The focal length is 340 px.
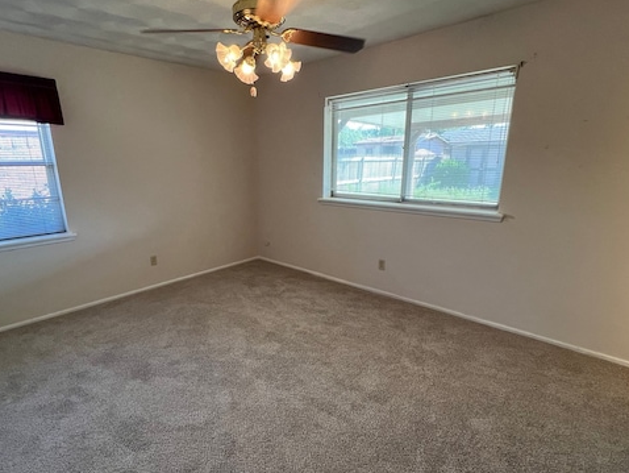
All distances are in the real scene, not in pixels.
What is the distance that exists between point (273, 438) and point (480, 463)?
1.02 meters

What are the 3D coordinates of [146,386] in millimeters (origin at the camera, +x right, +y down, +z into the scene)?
(-1097, 975, 2091)

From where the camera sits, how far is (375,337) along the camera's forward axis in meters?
2.79

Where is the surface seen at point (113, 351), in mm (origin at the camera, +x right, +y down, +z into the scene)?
(-1553, 882, 2465)

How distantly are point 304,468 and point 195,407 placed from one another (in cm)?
75

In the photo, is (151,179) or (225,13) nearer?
(225,13)

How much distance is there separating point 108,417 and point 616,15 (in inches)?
152

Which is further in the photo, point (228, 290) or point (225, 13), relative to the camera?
point (228, 290)

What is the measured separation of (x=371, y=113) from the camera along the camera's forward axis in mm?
3559

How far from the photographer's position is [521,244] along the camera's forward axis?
2826 millimetres

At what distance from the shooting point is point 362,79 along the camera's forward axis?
3456mm

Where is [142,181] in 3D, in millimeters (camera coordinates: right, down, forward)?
(-1851, -588, 3504)

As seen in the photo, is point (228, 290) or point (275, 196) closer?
point (228, 290)

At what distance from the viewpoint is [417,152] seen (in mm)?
3302

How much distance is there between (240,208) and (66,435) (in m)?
3.25

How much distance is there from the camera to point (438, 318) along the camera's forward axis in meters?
3.17

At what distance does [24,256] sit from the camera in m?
2.79

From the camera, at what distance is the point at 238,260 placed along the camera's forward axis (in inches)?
186

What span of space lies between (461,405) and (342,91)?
9.78ft

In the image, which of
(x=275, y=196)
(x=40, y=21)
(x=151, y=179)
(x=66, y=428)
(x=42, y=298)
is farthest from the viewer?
(x=275, y=196)

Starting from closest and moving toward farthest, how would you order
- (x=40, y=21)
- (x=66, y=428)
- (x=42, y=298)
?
(x=66, y=428)
(x=40, y=21)
(x=42, y=298)

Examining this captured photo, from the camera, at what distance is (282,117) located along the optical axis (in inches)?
165

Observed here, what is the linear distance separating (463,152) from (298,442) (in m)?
2.57
